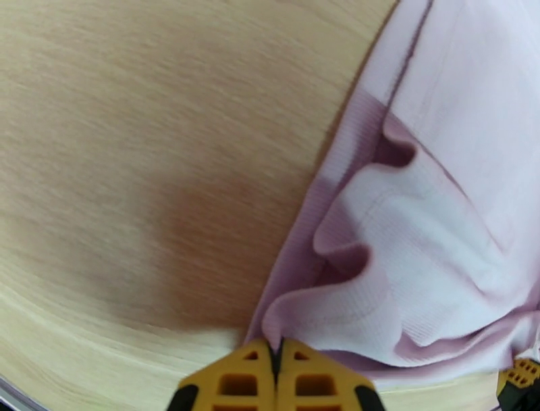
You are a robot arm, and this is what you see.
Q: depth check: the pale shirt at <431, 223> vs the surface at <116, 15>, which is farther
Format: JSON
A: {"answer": "pale shirt at <431, 223>"}
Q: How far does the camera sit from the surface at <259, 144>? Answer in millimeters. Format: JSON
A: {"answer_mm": 86}
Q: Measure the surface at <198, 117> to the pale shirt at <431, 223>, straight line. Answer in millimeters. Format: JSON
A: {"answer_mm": 97}
